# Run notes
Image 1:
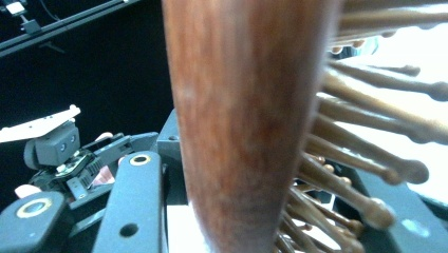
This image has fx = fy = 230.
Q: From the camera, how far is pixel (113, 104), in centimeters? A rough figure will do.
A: approximately 115 cm
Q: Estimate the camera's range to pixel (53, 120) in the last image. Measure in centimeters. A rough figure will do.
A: approximately 25 cm
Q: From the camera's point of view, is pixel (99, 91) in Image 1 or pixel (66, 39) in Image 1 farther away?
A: pixel (99, 91) in Image 1
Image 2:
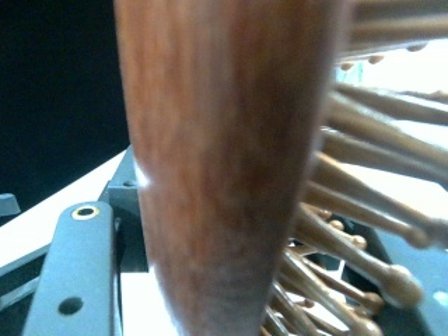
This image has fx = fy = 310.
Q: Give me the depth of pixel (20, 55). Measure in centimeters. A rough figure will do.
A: approximately 95 cm
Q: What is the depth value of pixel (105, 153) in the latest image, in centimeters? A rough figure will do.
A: approximately 126 cm
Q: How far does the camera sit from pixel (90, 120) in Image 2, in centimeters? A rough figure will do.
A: approximately 117 cm
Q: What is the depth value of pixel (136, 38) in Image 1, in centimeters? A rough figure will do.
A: approximately 109 cm
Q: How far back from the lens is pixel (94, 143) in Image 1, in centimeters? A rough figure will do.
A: approximately 29 cm
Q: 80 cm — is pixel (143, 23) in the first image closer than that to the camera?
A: no
